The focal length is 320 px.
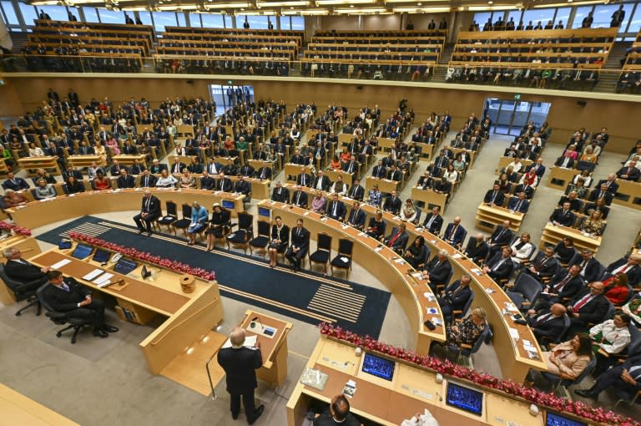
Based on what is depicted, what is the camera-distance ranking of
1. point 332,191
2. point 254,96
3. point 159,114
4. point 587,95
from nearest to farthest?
point 332,191, point 587,95, point 159,114, point 254,96

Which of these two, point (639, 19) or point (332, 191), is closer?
point (332, 191)

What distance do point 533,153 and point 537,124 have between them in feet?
21.1

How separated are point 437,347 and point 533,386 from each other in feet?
4.31

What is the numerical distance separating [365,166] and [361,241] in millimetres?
5378

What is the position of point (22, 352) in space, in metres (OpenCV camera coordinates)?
(-4.50, 2.11, 4.87)

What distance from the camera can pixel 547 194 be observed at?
10156mm

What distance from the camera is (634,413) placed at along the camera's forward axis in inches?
167

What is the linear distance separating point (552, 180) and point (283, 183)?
29.3 feet

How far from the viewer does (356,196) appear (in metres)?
9.09

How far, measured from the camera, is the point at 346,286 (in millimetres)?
6684

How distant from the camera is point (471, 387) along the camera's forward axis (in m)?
3.54

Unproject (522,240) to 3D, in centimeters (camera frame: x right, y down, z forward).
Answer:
(411, 55, 659)

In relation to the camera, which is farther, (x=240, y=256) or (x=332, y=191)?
(x=332, y=191)

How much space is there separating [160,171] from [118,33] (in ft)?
52.2

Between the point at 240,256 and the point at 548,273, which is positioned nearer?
the point at 548,273

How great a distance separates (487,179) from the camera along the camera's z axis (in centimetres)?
1130

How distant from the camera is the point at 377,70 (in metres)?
15.6

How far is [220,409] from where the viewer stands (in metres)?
4.13

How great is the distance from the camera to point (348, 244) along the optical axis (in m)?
6.91

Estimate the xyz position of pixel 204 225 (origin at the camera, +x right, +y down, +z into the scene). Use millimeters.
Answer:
(-2902, 325, 8109)

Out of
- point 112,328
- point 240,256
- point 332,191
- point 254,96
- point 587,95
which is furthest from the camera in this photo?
point 254,96

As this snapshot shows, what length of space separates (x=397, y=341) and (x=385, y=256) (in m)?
1.70
